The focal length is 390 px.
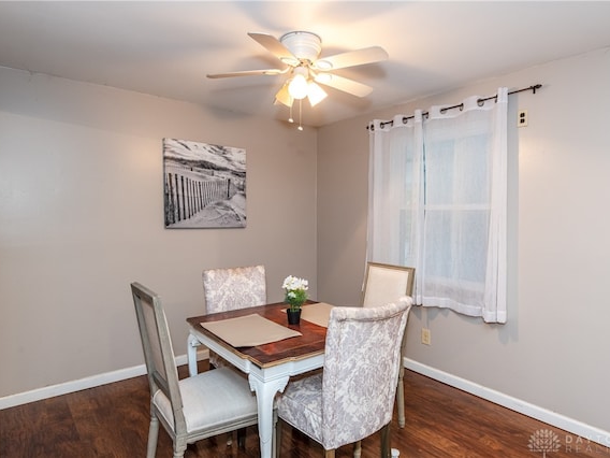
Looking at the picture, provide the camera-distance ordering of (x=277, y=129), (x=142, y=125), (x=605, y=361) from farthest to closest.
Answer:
(x=277, y=129) > (x=142, y=125) > (x=605, y=361)

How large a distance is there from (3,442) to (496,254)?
3.30 m

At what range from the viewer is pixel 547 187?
252cm

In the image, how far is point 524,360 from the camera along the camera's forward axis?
8.71 ft

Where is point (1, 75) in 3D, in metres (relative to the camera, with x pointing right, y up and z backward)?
(-2.05, 1.03, -2.61)

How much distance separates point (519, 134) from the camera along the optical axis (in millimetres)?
2659

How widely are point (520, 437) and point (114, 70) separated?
3.53m

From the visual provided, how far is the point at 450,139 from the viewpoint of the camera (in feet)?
9.76

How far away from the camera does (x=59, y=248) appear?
112 inches

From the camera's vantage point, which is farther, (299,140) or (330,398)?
(299,140)

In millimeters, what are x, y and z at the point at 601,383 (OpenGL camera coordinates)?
(1766, -917, -2310)

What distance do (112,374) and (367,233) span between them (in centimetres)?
247

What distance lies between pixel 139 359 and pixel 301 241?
6.36ft

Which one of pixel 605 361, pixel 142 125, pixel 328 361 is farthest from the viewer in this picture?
pixel 142 125

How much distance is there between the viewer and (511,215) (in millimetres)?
2703

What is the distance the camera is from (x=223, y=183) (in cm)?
360

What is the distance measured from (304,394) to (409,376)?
5.64 ft

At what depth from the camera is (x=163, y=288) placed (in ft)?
10.9

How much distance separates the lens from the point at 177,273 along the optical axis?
3.39 metres

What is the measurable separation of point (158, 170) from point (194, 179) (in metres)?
0.31

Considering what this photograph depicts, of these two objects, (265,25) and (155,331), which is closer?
(155,331)

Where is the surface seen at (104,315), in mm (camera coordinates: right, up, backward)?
(-1573, -679, -3038)
